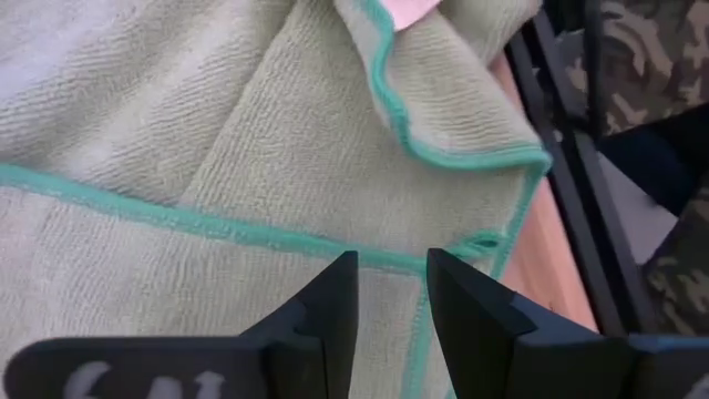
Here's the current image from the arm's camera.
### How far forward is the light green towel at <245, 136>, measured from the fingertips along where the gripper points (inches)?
1.0 in along the approach axis.

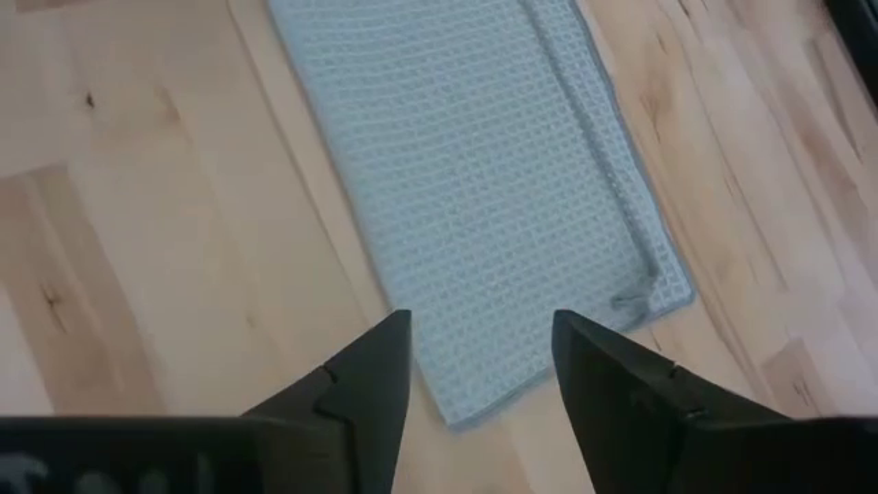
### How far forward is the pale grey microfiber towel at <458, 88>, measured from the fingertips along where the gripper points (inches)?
7.2 in along the approach axis.

